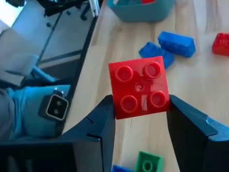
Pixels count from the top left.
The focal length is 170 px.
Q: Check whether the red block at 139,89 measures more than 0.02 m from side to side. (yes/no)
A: Yes
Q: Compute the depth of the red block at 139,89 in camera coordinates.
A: Around 9.4 cm
